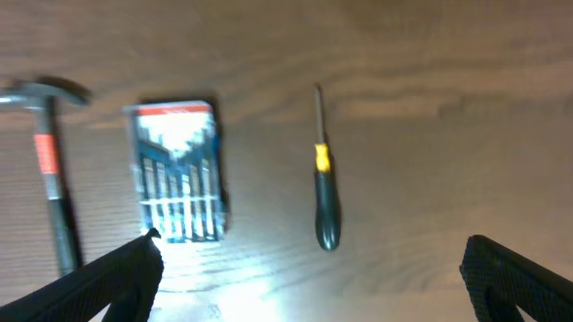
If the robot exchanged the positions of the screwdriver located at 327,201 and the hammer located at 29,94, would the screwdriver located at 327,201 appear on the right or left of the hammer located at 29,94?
left

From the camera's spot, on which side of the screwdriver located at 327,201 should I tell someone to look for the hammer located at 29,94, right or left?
left

